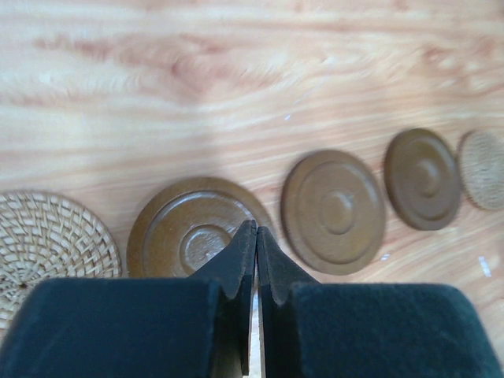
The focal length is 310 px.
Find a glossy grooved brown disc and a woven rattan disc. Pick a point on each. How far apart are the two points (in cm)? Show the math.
Glossy grooved brown disc: pixel (333, 209), depth ~ 27.0 cm
Woven rattan disc: pixel (482, 150), depth ~ 37.4 cm
Gap across the image ~ 22.1 cm
Depth gap = 37.4 - 27.0 = 10.4 cm
Total distance = sqrt(gap across the image**2 + depth gap**2) = sqrt(22.1**2 + 10.4**2) = 24.4 cm
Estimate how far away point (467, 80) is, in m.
0.389
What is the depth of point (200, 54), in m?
0.244
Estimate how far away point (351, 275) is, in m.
0.277
